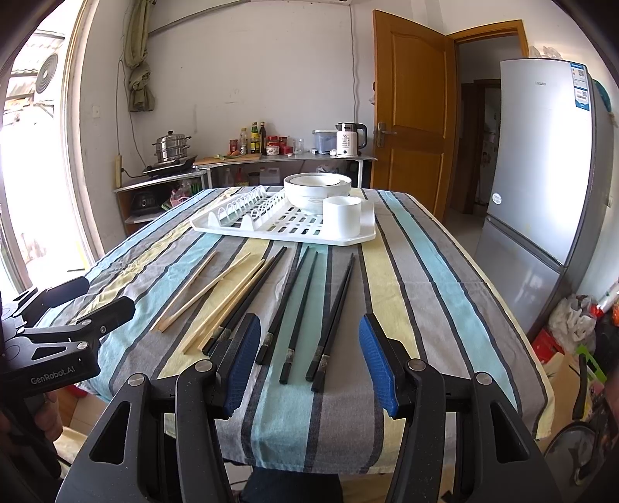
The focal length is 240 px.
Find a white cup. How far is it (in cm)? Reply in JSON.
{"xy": [340, 210], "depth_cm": 38.7}
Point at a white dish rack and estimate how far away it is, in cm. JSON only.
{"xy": [276, 219], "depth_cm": 50.5}
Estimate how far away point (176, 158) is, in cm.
135.3
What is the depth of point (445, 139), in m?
1.530
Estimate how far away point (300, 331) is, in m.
0.244
